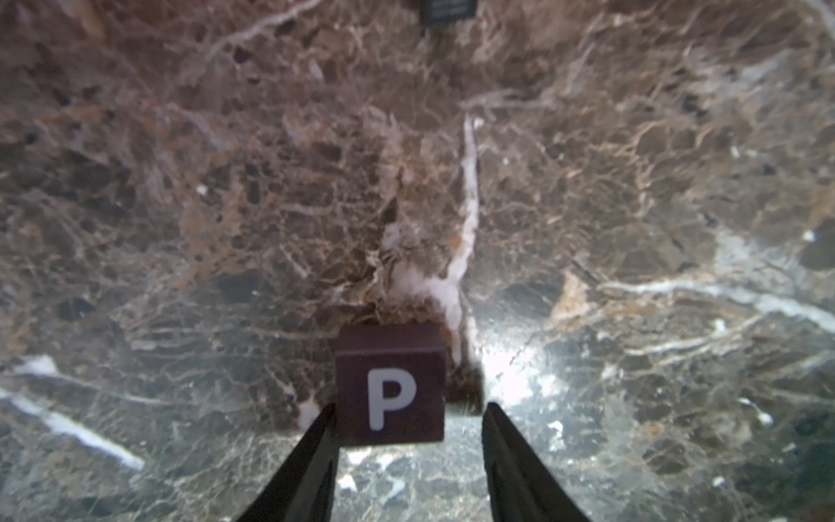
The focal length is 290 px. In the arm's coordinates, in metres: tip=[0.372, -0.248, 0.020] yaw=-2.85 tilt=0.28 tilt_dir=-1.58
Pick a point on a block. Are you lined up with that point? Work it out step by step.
Block: at (389, 357)
Where the gripper would land: (411, 419)
Gap right in the picture: about -0.007 m
Gap up in the picture: about 0.028 m
Picture right, in the arm's axes = (cos(yaw), sin(yaw)) = (cos(-2.85), sin(-2.85)) = (-0.958, -0.287)
Picture up, in the arm's axes = (-sin(yaw), cos(yaw)) = (0.287, -0.958)
Move = gap right * picture right + gap up * picture up = -0.007 * (-0.958, -0.287) + 0.028 * (0.287, -0.958) = (0.015, -0.025) m
Goal = tip + move = (0.372, -0.248) + (0.015, -0.025) = (0.387, -0.273) m
Length of the move = sqrt(0.015^2 + (-0.025)^2) = 0.029 m
Lined up (within 0.02 m)? 0.029 >= 0.02, so no
